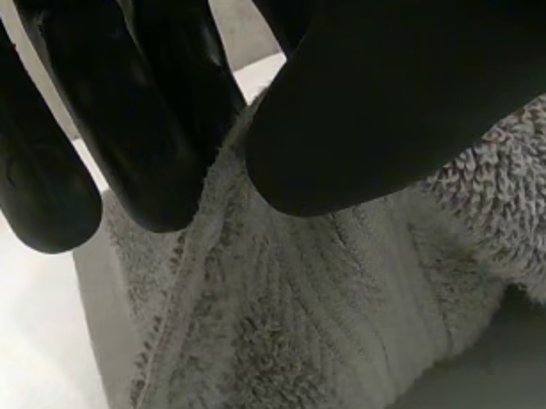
- the depth at the spot at pixel [27, 374] (metres)?
- The depth is 0.309 m.
- which is deeper the spot at pixel [8, 281] or the spot at pixel [255, 20]
- The farther one is the spot at pixel [255, 20].
- Please compute the straight-line distance between the spot at pixel [27, 374] and the spot at pixel [8, 281]. (Unit: metres)
- Straight line: 0.116 m.
- Which object lies further away from the lens, the spot at pixel [105, 351] or the spot at pixel [240, 56]?
- The more distant is the spot at pixel [240, 56].
- distance camera the spot at pixel [223, 9]
(Unit: metres)
- Maybe 0.690 m.
- How far are the spot at pixel [105, 351] and the spot at pixel [240, 56] from each other (metres)?
- ~0.456 m
